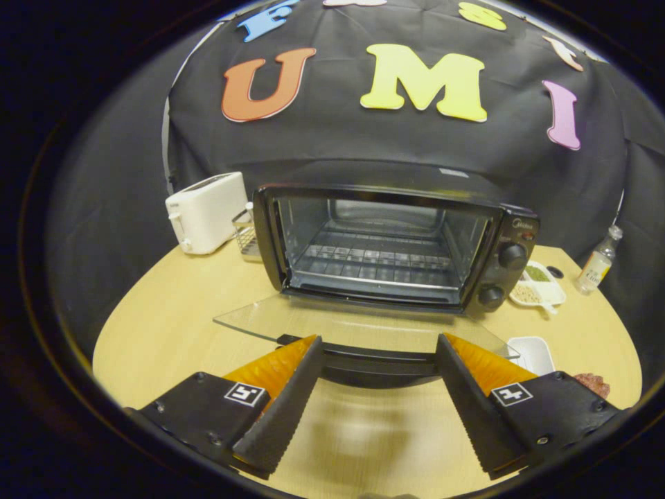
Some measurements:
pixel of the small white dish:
(534, 353)
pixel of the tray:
(536, 284)
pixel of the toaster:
(206, 211)
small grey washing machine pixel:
Can't see any small grey washing machine.
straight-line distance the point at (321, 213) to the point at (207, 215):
26.9 cm.
